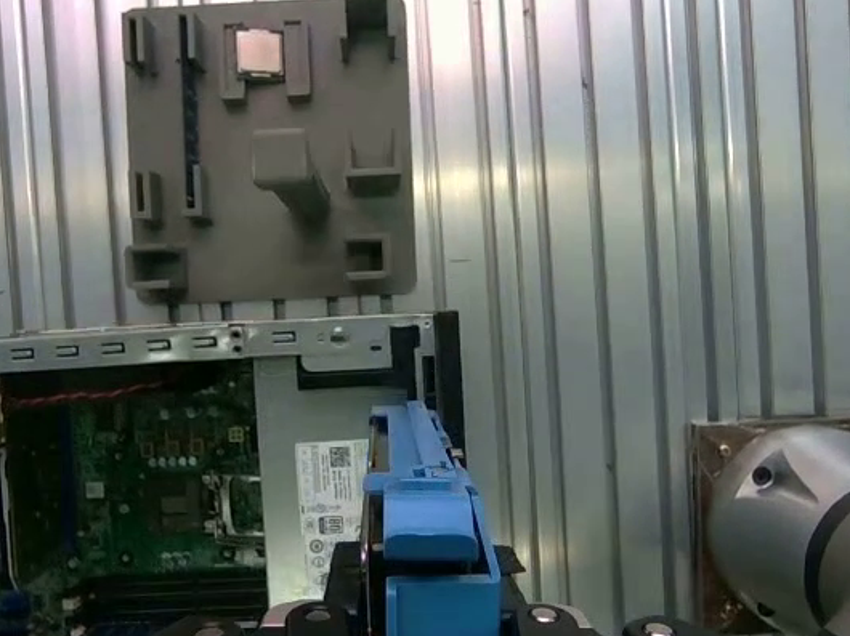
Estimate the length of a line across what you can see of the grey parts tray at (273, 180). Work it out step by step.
Actual span ≈ 21.9 cm
Edge pixels: (261, 1), (273, 299)
Span in pixels = √((273 − 261)² + (299 − 1)²) = 298 px
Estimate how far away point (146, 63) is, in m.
0.453
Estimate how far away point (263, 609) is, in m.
0.452
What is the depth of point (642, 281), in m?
0.470
